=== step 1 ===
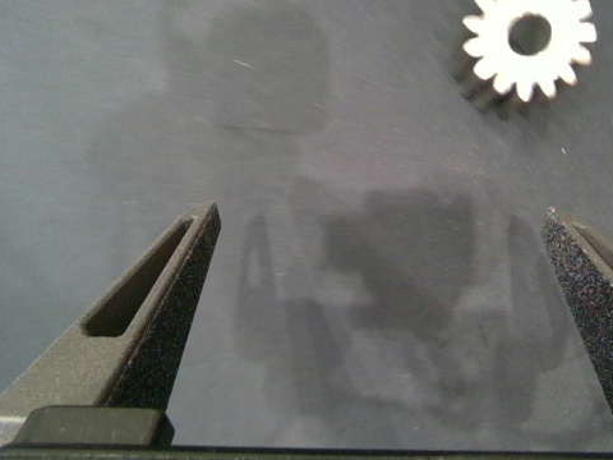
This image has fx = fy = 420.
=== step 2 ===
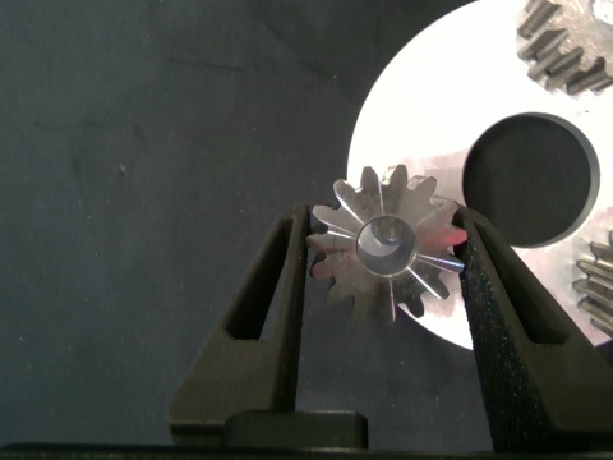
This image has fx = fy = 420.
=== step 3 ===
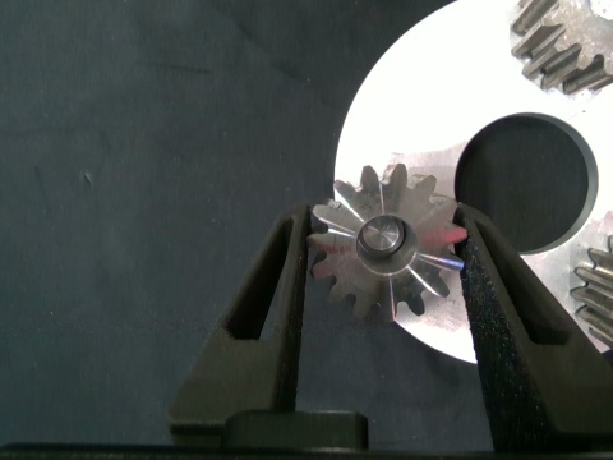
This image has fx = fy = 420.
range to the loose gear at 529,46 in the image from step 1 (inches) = 5.6
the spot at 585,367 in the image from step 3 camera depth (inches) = 2.7
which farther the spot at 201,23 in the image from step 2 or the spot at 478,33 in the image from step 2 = spot at 201,23 in the image from step 2
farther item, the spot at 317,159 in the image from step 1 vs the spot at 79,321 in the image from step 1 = spot at 317,159 in the image from step 1
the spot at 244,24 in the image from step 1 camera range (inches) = 6.8
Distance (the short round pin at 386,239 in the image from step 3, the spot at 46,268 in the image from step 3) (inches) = 5.8
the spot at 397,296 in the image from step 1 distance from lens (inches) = 6.6
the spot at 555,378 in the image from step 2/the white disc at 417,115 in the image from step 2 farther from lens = white disc at 417,115 in the image from step 2
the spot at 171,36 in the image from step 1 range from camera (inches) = 6.9
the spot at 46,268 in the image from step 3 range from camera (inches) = 7.2
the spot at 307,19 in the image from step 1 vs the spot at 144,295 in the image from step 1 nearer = spot at 144,295 in the image from step 1
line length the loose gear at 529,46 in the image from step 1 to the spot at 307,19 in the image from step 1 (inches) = 3.4
